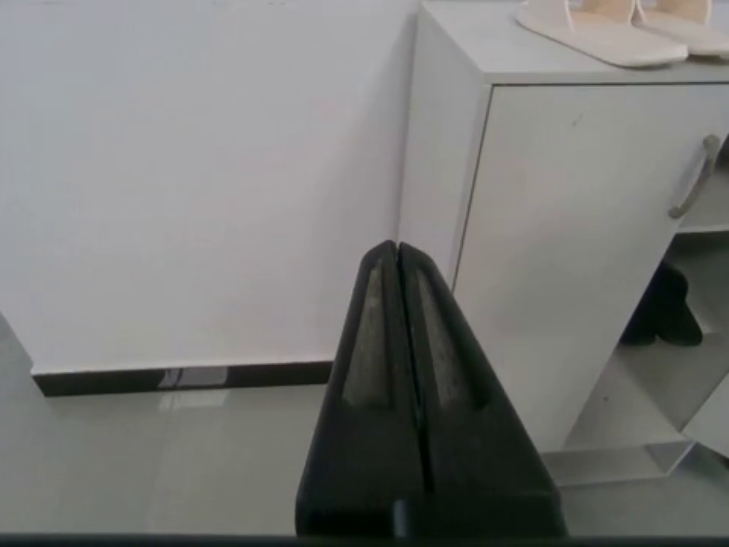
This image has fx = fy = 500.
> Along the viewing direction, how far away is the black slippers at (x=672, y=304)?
0.772 m
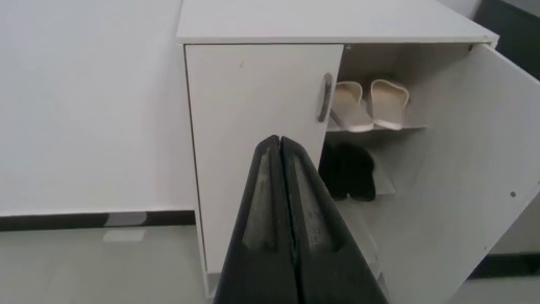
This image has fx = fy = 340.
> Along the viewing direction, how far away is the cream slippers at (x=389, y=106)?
0.755 m
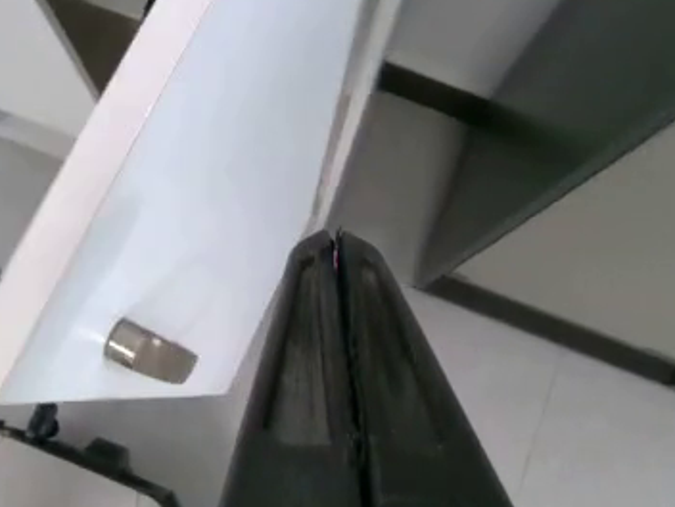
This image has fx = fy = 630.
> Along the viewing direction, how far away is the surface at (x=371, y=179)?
1.106 m
